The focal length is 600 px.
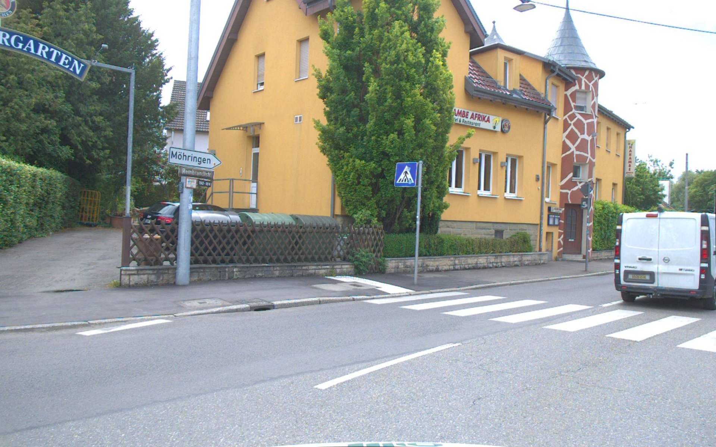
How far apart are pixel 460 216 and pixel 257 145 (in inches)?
322

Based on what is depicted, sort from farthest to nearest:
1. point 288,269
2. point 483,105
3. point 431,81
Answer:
point 483,105
point 431,81
point 288,269

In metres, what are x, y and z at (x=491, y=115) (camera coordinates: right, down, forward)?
(4.76, -3.71, 22.43)

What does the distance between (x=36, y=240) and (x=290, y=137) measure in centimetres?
879

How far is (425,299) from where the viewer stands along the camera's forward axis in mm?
13011

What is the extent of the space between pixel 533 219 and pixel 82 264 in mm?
16743

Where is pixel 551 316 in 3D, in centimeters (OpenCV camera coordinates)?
(340, 167, 1090)

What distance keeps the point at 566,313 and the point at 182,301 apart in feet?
23.3

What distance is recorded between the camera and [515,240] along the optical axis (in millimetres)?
22938

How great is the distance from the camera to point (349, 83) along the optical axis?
1681 cm

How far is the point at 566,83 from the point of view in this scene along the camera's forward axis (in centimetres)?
2659

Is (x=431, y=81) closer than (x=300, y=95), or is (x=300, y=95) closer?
(x=431, y=81)

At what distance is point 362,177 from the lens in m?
16.7

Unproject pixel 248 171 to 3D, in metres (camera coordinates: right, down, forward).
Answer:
(-4.38, -1.75, 22.94)

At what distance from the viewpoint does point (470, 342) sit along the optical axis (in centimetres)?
819

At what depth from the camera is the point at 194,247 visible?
41.3 ft

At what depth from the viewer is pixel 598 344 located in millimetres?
8273

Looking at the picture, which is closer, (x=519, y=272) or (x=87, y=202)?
(x=519, y=272)

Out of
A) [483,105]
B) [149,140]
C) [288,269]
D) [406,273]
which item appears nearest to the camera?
[288,269]

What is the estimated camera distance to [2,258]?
587 inches

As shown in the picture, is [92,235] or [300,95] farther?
[92,235]

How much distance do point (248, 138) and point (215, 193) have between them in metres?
2.39

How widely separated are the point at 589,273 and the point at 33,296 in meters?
17.6
